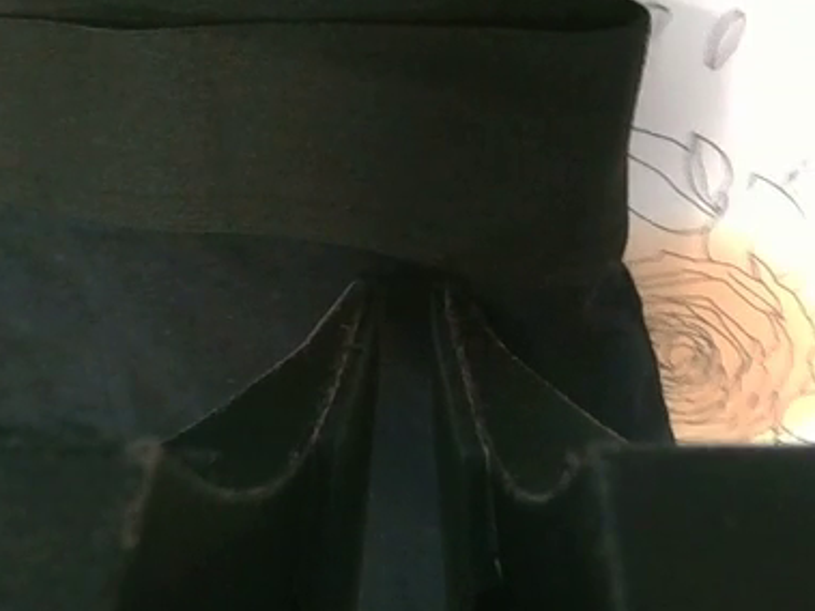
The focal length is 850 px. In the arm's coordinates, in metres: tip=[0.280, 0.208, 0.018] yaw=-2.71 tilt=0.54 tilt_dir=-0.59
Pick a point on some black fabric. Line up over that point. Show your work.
Black fabric: pixel (54, 179)
Where the gripper would land: (407, 296)
Gap right in the image ~ -0.071 m
Gap up in the image ~ 0.015 m
Image right, in the arm's axes = (cos(yaw), sin(yaw)) = (cos(-2.71), sin(-2.71)) = (-0.908, -0.418)
Image up, in the arm's axes = (-sin(yaw), cos(yaw)) = (0.418, -0.908)
Move = gap right * image right + gap up * image up = -0.071 * (-0.908, -0.418) + 0.015 * (0.418, -0.908) = (0.071, 0.016) m
New position = tip + move = (0.280, 0.208) + (0.071, 0.016) = (0.351, 0.224) m
Distance to move = sqrt(0.071**2 + 0.016**2) = 0.073 m
Lined up already (within 0.02 m)? 0.073 >= 0.02, so no
